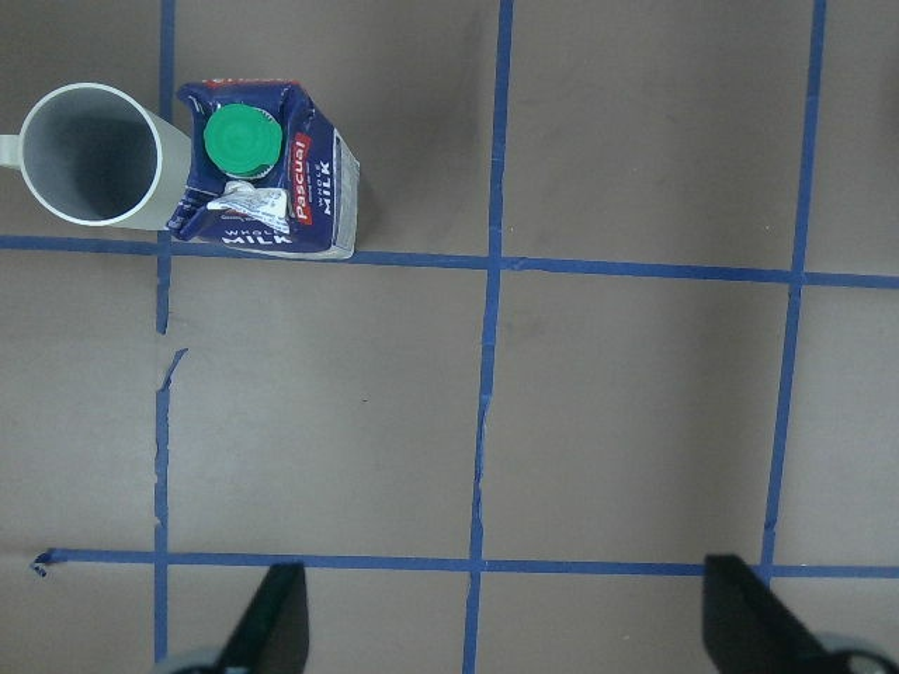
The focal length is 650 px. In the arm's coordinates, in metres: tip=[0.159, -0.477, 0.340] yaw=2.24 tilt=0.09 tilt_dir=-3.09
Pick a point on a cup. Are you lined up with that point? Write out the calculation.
Cup: pixel (104, 164)
Spot straight below the gripper: (446, 394)
Gap right in the image ≈ -0.245 m
Gap up in the image ≈ 0.175 m
Image right, in the arm's axes = (cos(yaw), sin(yaw)) = (cos(2.24), sin(2.24)) = (-0.620, 0.784)
Image up, in the arm's axes = (-sin(yaw), cos(yaw)) = (-0.784, -0.620)
Move = gap right * image right + gap up * image up = -0.245 * (-0.620, 0.784) + 0.175 * (-0.784, -0.620) = (0.015, -0.301) m
New position = tip + move = (0.159, -0.477) + (0.015, -0.301) = (0.174, -0.778) m
Length of the move = sqrt(0.015^2 + (-0.301)^2) = 0.301 m
Lined up (within 0.02 m)? 0.301 >= 0.02, so no
